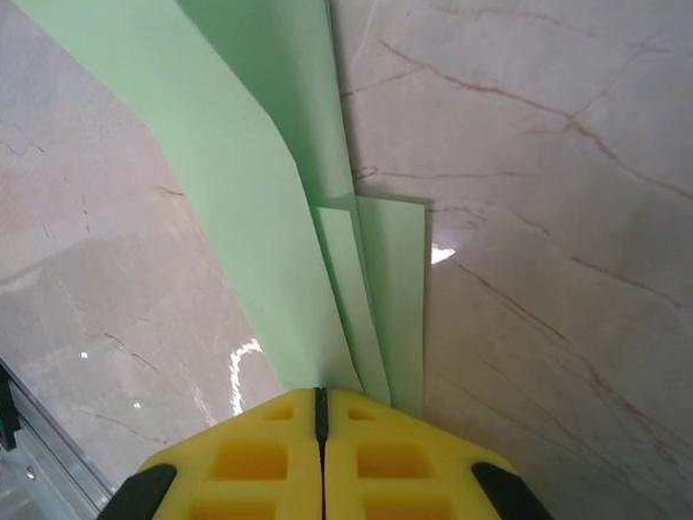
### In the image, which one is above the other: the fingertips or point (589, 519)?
the fingertips

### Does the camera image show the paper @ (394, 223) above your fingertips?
yes

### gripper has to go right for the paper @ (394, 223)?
yes

